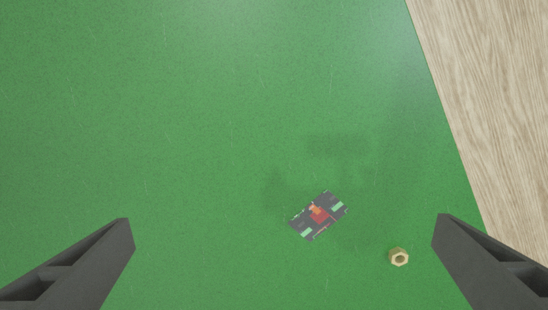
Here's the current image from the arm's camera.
Which is at less depth: the surface at (376, 126) or the surface at (247, 274)?
a) the surface at (376, 126)
b) the surface at (247, 274)
Answer: a)
Please report the distance between the lens and the nut at (399, 259).
a) 11.5 centimeters
b) 46.3 centimeters
c) 5.8 centimeters
d) 23.1 centimeters
Answer: b)
depth from camera for the card at (318, 216)
a) 18.9 centimeters
b) 28.8 centimeters
c) 67.0 centimeters
d) 44.0 centimeters
Answer: d)
How far does the surface at (207, 55) lie from the point of view of this shot?
a) 24.6 centimeters
b) 51.7 centimeters
c) 35.6 centimeters
Answer: c)
